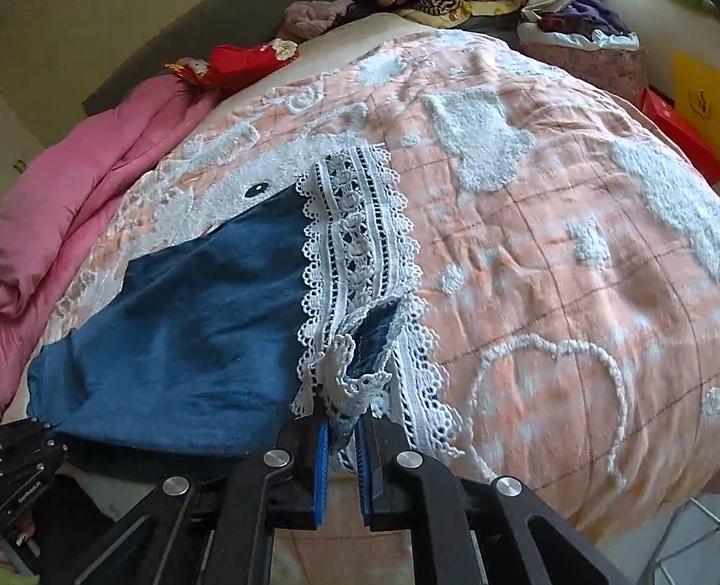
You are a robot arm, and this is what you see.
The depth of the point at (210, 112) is 89.5 centimetres.
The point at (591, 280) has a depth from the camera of 14.3 centimetres.
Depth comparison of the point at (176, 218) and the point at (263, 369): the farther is the point at (176, 218).
